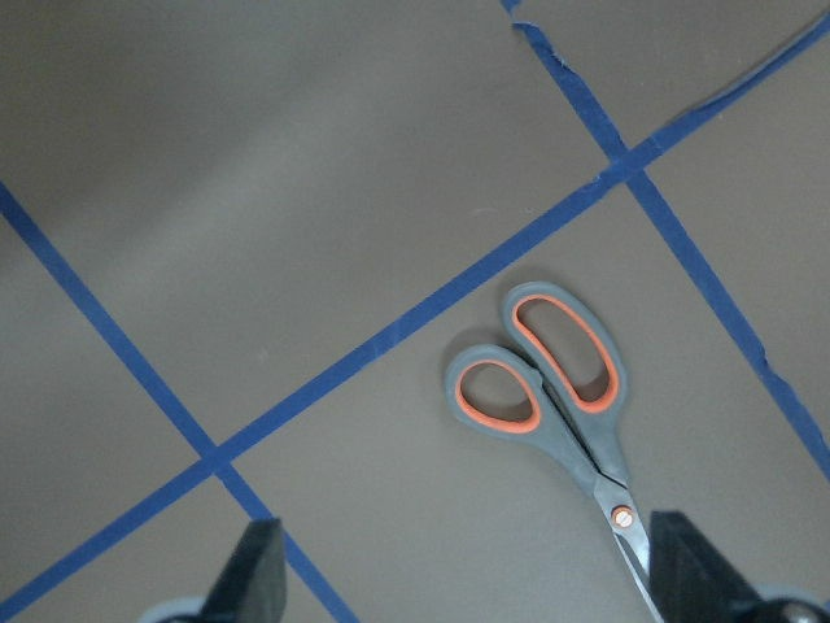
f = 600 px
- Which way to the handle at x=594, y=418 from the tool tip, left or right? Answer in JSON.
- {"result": "right"}
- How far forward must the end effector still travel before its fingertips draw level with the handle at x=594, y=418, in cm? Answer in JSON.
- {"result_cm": 11.8}
